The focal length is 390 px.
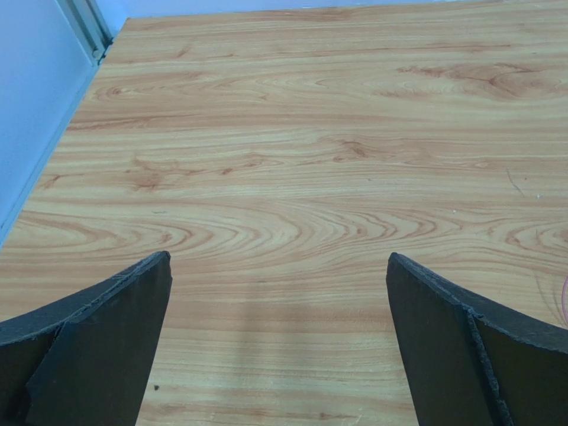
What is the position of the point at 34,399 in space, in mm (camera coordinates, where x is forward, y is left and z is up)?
(66, 44, -33)

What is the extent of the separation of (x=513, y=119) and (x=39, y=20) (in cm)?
49.3

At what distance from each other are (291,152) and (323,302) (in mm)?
141

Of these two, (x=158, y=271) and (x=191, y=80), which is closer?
(x=158, y=271)

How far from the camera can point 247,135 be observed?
0.359 metres

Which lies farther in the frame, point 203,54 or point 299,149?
point 203,54

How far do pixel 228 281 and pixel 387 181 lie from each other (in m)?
0.151

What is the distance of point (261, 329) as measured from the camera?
0.254m

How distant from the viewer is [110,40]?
0.520 metres

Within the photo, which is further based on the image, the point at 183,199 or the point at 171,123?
the point at 171,123

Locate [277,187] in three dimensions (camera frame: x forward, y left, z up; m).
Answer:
(0.320, 0.006, 0.021)

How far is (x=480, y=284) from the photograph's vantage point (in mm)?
258

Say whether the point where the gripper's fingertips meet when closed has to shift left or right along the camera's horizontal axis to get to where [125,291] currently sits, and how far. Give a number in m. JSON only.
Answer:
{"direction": "left", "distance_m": 0.041}

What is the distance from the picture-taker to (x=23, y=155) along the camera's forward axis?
0.380 metres

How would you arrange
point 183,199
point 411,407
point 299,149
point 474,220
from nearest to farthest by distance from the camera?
point 411,407, point 474,220, point 183,199, point 299,149

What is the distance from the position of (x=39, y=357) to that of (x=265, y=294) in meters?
0.205

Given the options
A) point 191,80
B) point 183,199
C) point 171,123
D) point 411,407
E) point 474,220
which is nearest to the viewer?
point 411,407

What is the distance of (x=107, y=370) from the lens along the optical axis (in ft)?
0.308

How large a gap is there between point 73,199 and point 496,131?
0.374 metres

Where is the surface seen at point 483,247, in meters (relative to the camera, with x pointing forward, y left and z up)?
(0.274, -0.142, -0.025)

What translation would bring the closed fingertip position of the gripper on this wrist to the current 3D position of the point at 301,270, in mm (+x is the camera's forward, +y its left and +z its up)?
(127, -15, -21)

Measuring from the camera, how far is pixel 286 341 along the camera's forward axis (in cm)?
24.8

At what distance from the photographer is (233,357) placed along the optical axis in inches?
9.62

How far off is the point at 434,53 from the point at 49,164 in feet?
1.323

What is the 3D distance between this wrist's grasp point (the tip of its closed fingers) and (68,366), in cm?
8.4

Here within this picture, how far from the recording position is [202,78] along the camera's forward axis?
41.6 cm

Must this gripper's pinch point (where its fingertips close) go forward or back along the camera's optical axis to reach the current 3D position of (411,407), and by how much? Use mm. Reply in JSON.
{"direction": "forward", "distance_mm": 71}
